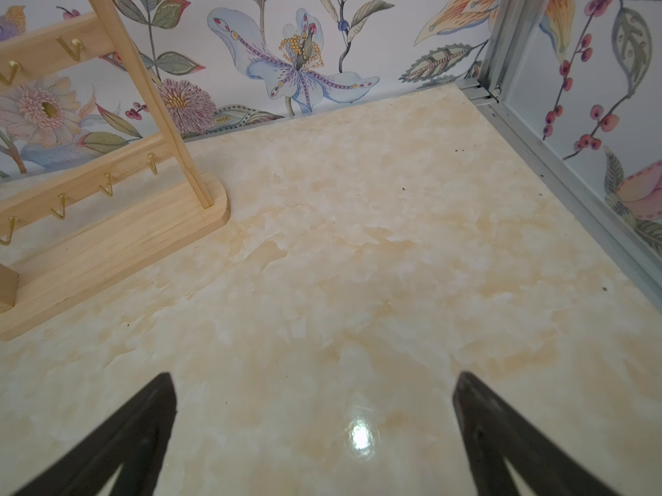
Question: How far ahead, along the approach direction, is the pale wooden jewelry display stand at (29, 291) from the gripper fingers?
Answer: Still 16.3 centimeters.

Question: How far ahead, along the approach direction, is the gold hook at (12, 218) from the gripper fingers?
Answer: Still 15.0 centimeters.

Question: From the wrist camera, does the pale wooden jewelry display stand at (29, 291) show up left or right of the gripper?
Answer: I'd say left.

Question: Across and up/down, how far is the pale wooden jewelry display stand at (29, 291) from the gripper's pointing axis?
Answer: Move 28.4 centimeters left and 8.9 centimeters down.

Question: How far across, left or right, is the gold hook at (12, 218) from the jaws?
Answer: My estimate is 25.0 centimeters left.

